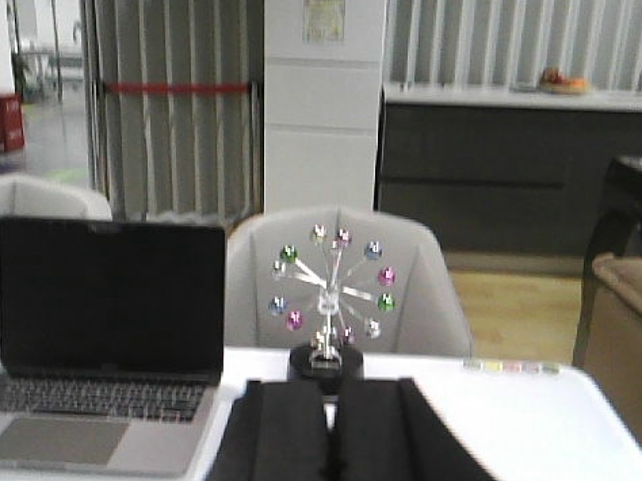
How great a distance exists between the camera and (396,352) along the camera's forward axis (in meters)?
1.098

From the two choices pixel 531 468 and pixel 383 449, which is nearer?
pixel 383 449

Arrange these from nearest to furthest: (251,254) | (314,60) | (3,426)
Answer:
(3,426) < (251,254) < (314,60)

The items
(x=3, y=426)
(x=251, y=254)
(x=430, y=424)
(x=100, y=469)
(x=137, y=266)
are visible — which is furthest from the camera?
(x=251, y=254)

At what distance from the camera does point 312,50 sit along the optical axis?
129.56 inches

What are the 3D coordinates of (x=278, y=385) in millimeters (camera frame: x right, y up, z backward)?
(-7, -25, -113)

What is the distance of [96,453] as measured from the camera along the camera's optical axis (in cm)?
72.5

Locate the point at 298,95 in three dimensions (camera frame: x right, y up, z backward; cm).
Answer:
(-11.2, 72.9, -336.7)

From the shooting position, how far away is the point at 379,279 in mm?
854

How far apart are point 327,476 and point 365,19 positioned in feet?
10.870

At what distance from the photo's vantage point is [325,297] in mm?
861

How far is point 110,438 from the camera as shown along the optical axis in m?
0.752

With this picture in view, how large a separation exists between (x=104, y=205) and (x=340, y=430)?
126.0 centimetres

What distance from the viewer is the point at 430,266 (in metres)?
1.098

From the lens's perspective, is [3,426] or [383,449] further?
[3,426]

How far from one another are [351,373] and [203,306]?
8.38 inches

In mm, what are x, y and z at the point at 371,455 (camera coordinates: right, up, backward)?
(7, -32, -98)

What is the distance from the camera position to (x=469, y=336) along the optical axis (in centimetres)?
102.4

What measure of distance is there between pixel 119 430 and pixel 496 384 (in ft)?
1.623

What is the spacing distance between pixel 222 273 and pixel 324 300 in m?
0.138

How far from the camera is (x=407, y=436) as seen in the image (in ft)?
0.334

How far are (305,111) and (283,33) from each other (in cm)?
38.9
